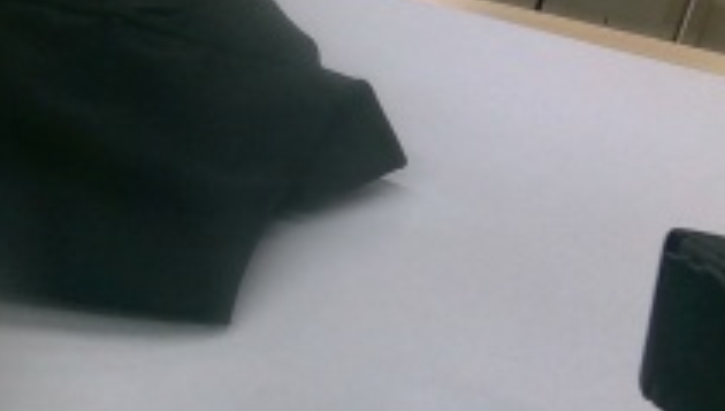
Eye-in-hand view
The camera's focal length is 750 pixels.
(1) What distance is the spot at (308, 291) from the camera at? Reply in plain English.
Solution: The spot at (308, 291) sits about 233 millimeters away.
(2) I want to know how far the spot at (8, 305) is from the camera. Reply in plain English.
Solution: I'd say 209 millimeters.
(3) Is the spot at (378, 295) nearer to the camera than the spot at (419, 63), or the other way round? Reply in plain English.
Solution: Pretty sure it's the spot at (378, 295).
(4) Depth estimate for the cloth at (18, 122), please. Reply in plain English.
Solution: 230 millimeters or so.
